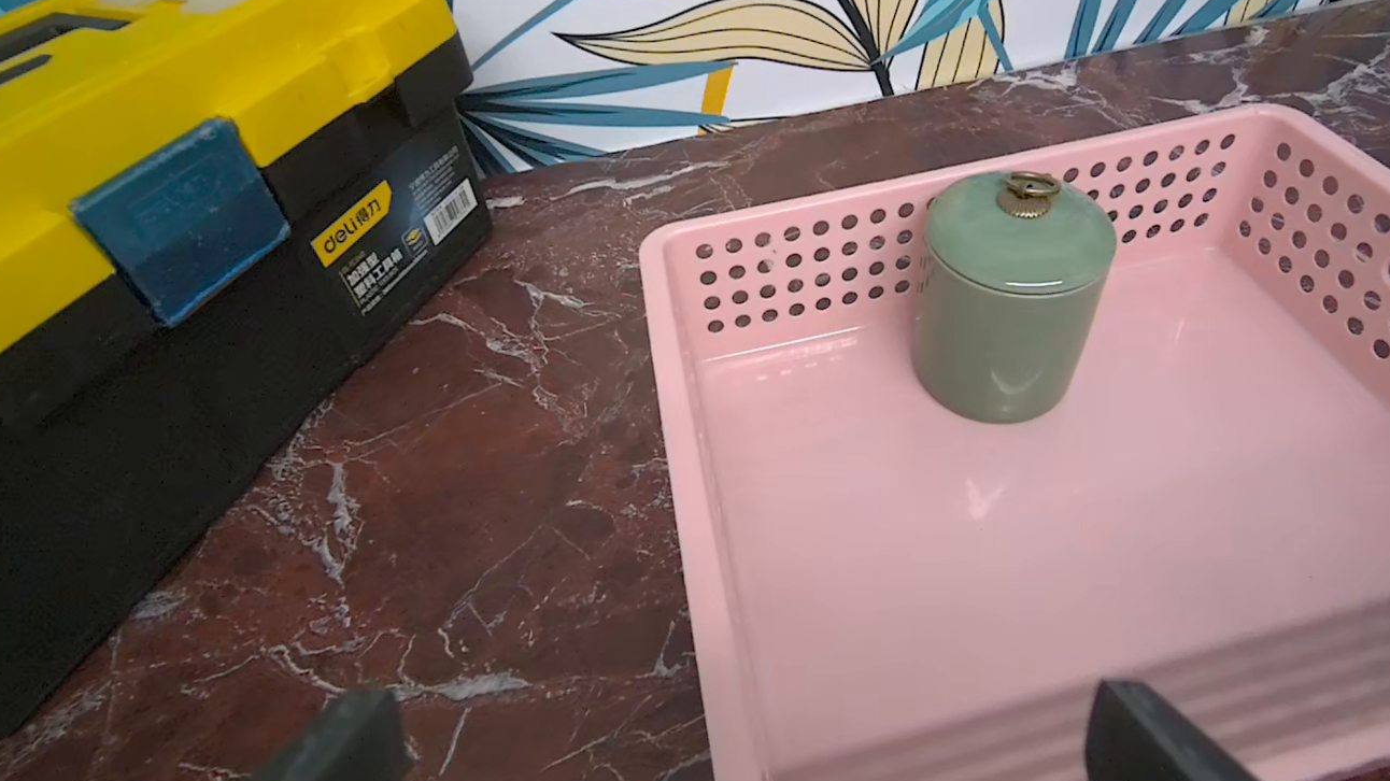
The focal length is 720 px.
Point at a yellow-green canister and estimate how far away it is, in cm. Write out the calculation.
Position in the image: (1019, 241)
Opposite edges: (1000, 422), (1028, 172)
Span in the image = sqrt((1028 - 1000)**2 + (422 - 172)**2) = 252 px
Real span ~ 10.9 cm
Depth = focal length * real span / span in the image = 720 * 10.9 / 252 = 31.1 cm
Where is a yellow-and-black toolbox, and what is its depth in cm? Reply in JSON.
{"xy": [66, 245], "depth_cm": 26.0}
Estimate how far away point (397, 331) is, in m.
0.44
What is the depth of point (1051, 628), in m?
0.28
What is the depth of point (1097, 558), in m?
0.30
